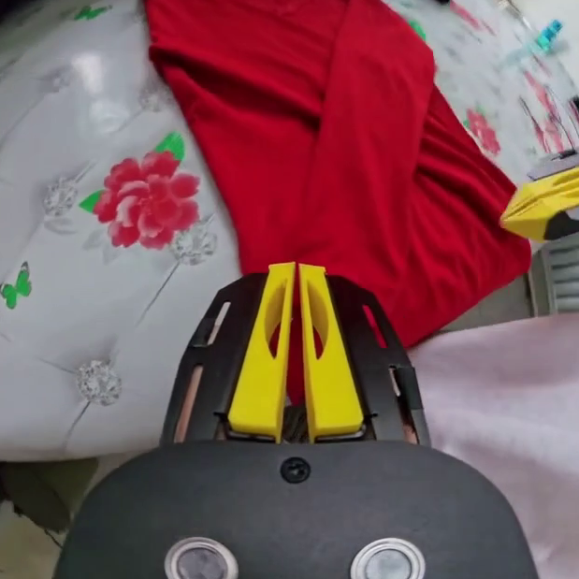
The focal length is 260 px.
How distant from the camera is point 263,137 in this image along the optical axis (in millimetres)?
176

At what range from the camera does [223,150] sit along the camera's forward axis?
0.167 meters

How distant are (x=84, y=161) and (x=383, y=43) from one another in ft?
1.066

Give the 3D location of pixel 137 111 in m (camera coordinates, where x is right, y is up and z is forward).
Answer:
(-0.122, 0.136, 0.157)

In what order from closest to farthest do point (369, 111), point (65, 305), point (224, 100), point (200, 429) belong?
point (200, 429)
point (65, 305)
point (224, 100)
point (369, 111)

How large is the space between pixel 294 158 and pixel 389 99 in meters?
0.126

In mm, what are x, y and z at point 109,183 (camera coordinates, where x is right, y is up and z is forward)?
(-129, 72, 153)

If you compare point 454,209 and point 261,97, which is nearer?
point 261,97

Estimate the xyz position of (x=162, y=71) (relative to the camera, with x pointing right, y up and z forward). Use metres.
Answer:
(-0.111, 0.180, 0.160)

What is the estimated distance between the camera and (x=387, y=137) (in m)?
0.200

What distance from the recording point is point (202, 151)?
0.168 meters

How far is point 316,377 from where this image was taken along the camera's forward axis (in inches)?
2.94

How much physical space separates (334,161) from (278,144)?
1.80 inches

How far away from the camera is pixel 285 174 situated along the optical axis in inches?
7.02

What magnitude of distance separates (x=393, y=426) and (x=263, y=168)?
0.565 ft

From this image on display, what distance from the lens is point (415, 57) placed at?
0.701 feet

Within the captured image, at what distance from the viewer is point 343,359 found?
0.079 m

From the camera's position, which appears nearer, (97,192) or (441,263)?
(97,192)

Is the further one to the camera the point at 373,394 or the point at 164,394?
the point at 164,394

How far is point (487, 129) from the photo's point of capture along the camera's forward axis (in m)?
0.262

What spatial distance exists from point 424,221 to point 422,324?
0.090 metres

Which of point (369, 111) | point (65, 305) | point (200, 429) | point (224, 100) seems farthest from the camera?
point (369, 111)

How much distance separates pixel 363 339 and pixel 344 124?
188mm
